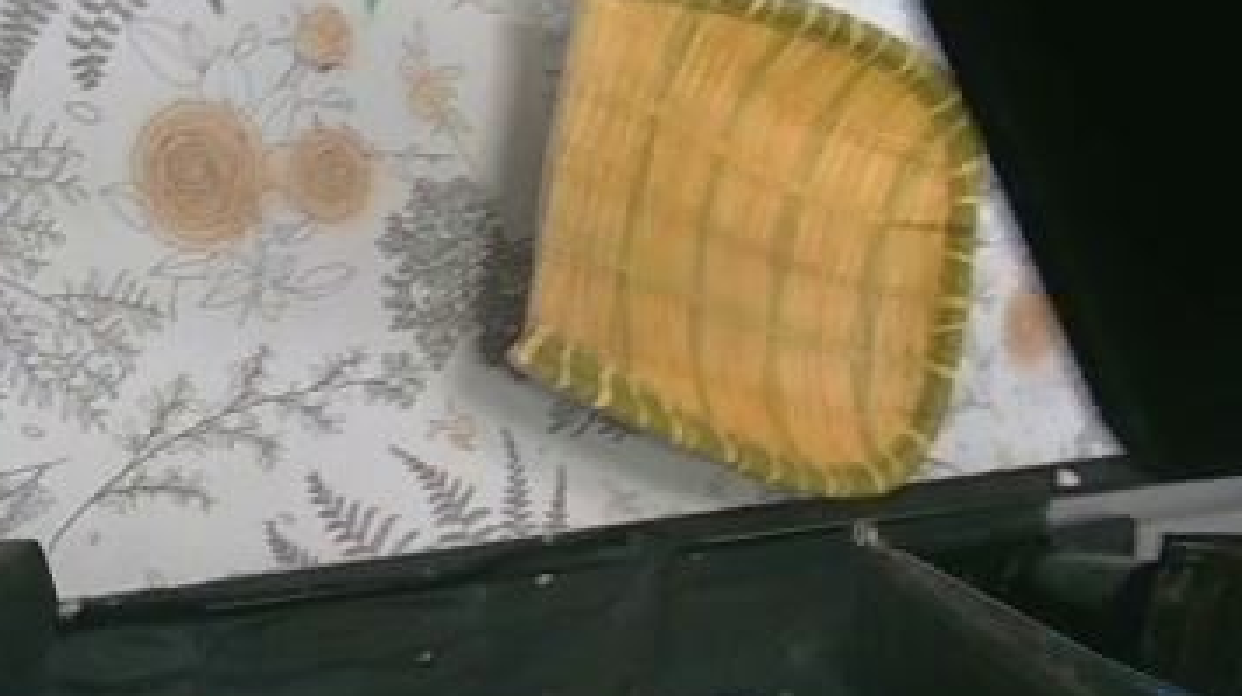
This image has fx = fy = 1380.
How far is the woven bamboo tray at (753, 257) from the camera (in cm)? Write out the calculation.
Actual size ≈ 15.7 cm
Edges: (719, 459), (795, 0)
Apparent size = sqrt((795 - 719)^2 + (459 - 0)^2) = 465 px
Distance from the camera = focal length * actual size / apparent size = 1380 * 15.7 / 465 = 46.6 cm
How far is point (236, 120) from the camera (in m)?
0.38
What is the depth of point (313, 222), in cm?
39.9
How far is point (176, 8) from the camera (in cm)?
37.0
